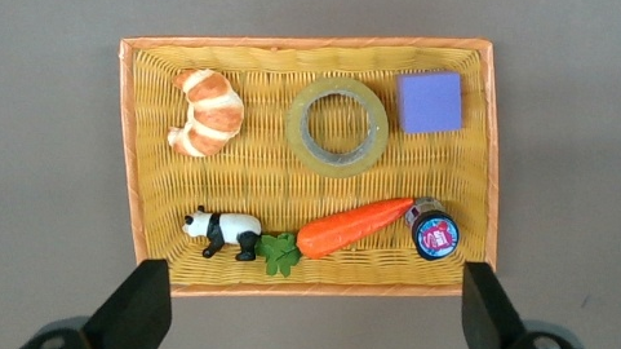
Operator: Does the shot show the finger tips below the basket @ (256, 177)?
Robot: Yes.
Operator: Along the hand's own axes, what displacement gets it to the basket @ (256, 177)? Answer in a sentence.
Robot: The hand-frame displacement from the fingertips to the basket @ (256, 177) is 0.099 meters to the left, 0.065 meters down and 0.429 meters forward.
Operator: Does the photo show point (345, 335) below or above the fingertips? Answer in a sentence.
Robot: Point (345, 335) appears below the fingertips in the photo.
